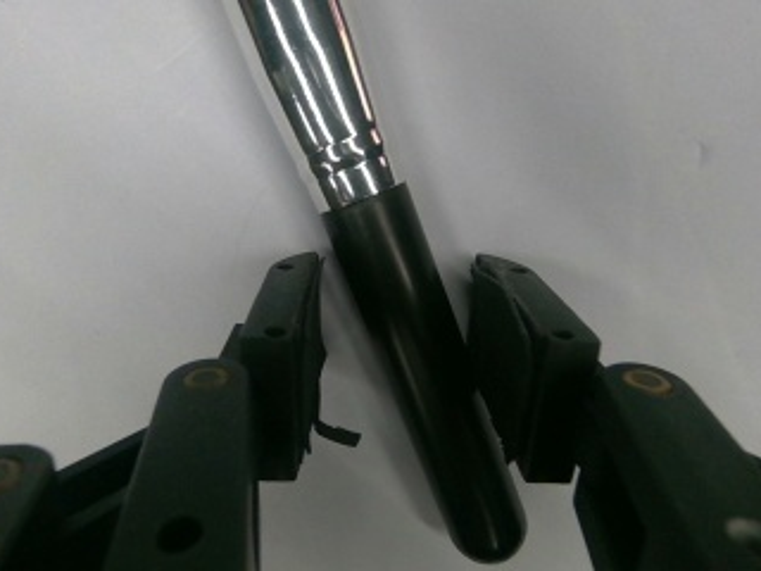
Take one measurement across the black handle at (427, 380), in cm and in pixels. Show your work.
Actual size: about 1.2 cm
Edge pixels: (397, 392), (466, 366)
Size in the image = sqrt((466 - 397)^2 + (392 - 366)^2) = 74 px
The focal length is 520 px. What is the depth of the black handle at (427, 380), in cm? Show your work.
Distance from the camera = focal length * actual size / size in the image = 520 * 1.2 / 74 = 8.4 cm
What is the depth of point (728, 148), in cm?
10.2
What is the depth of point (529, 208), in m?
0.10
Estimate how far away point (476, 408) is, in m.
0.09
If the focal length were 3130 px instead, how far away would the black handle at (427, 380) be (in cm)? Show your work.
Distance from the camera = focal length * actual size / size in the image = 3130 * 1.2 / 74 = 50.8 cm
